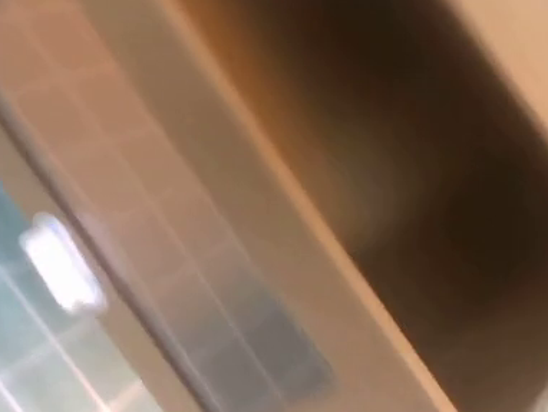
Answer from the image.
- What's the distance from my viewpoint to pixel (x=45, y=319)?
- 50.2 cm.
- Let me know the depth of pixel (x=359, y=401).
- 27.1 cm.
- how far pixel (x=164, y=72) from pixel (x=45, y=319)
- 27.1 cm.
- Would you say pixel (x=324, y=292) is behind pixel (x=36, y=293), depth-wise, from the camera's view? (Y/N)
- N.
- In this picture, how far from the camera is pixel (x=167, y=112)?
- 27.8 cm.
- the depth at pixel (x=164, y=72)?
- 27.1 cm.
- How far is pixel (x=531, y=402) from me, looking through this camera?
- 28.3 cm.
